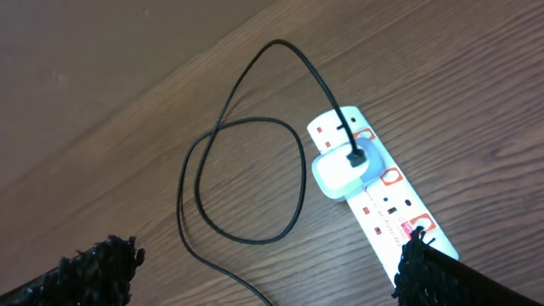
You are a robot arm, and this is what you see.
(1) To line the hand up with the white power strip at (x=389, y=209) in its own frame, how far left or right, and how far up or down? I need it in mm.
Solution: Right by 121 mm / down by 98 mm
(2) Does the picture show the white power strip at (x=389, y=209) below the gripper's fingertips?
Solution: No
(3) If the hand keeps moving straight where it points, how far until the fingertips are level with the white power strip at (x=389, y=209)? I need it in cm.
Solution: 15.8 cm
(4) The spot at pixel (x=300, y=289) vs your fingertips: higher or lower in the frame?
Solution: Lower
